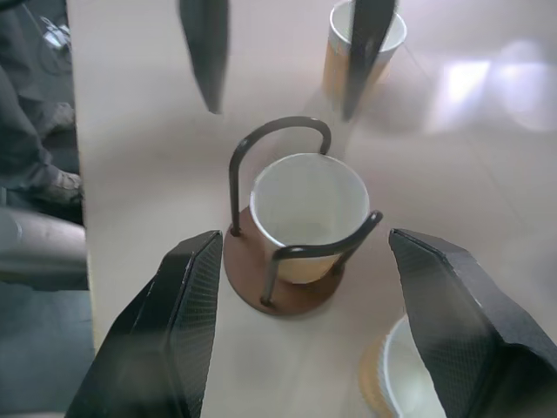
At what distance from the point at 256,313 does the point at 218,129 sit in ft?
0.610

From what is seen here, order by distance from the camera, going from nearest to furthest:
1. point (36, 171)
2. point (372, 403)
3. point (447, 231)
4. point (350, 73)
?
point (350, 73)
point (372, 403)
point (447, 231)
point (36, 171)

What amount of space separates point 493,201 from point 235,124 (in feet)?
0.884

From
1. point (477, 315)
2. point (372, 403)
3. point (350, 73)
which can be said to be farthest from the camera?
point (372, 403)

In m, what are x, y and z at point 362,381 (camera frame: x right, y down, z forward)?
(0.065, 0.127, 0.251)

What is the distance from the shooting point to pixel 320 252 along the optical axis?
0.590 ft

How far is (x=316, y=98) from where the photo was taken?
0.381 m

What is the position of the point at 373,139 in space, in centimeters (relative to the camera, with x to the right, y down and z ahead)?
(10.5, -7.3, 36.2)

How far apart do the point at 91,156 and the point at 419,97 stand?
0.359 meters

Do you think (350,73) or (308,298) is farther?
(308,298)

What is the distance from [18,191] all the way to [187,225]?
0.887m

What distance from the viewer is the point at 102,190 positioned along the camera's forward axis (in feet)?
1.005

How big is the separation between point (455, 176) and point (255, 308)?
0.242 m

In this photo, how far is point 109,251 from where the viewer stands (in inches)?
11.11

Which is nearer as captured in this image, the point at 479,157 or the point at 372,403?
the point at 372,403

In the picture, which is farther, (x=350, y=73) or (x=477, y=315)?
(x=350, y=73)

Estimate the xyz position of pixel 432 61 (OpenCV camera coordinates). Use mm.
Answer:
(198, -185, 427)

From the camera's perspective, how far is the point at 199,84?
0.145m

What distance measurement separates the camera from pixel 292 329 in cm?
26.8

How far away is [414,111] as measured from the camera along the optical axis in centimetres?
38.7

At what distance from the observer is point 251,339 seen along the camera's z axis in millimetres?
262

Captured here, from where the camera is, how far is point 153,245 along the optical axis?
288mm

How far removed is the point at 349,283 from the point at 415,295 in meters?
0.210
